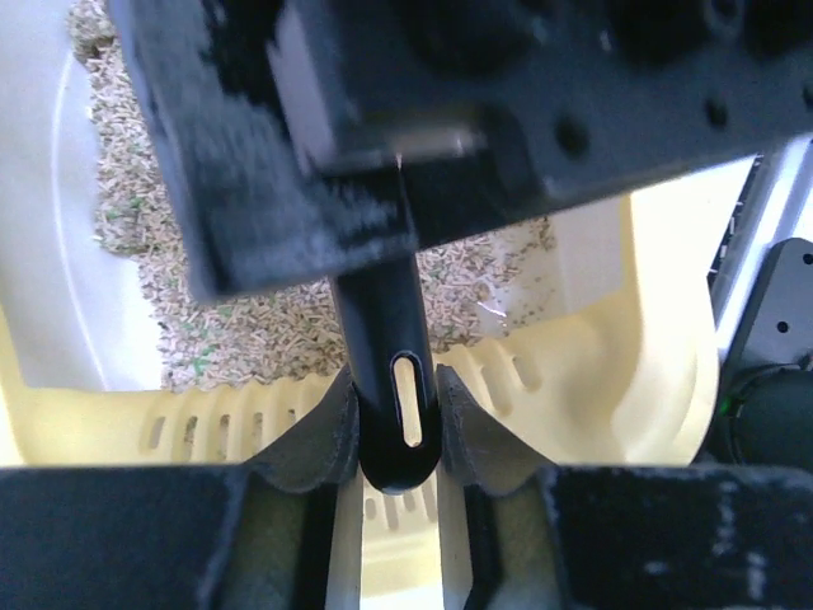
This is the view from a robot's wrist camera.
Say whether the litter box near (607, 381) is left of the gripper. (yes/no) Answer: No.
